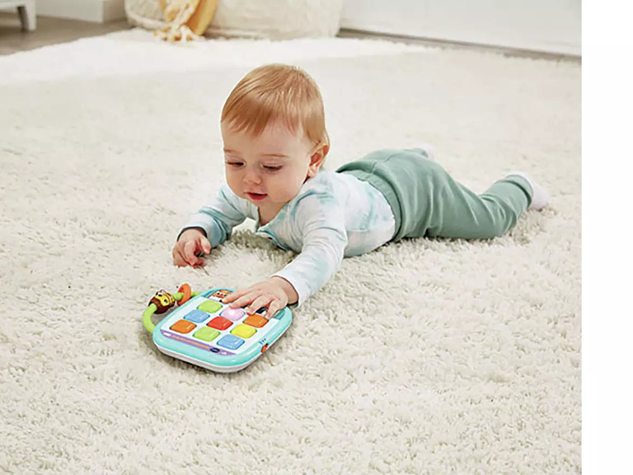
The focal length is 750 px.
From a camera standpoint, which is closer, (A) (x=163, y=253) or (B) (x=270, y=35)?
(A) (x=163, y=253)

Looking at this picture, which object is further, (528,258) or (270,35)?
(270,35)

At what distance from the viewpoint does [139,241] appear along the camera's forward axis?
1.17m

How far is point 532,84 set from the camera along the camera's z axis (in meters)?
2.33

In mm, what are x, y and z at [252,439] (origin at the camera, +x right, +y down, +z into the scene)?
(-65, 205, 758)

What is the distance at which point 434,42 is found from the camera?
3.04 m

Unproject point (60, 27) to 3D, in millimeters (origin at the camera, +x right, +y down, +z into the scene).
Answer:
(-1044, -858, 3017)

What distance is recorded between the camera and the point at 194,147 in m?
1.62

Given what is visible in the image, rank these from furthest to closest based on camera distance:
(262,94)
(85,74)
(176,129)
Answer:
(85,74) > (176,129) > (262,94)

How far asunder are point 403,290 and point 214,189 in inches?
19.4

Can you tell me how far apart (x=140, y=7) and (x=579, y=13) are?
1695 millimetres

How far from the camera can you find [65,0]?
3.26 metres

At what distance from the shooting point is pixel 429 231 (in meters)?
1.24

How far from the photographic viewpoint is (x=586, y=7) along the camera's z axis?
64 cm

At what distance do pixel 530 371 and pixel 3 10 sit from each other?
310 cm

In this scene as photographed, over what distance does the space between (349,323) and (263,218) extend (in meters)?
0.25

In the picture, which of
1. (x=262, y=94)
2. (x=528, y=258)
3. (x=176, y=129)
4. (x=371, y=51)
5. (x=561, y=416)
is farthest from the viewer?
(x=371, y=51)

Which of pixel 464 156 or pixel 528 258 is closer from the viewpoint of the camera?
pixel 528 258

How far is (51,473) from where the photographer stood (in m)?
0.70

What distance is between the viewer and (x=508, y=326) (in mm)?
983

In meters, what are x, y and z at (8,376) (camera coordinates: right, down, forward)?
(-0.35, 0.16, 0.83)

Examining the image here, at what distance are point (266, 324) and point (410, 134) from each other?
0.98 m

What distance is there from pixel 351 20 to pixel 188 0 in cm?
74
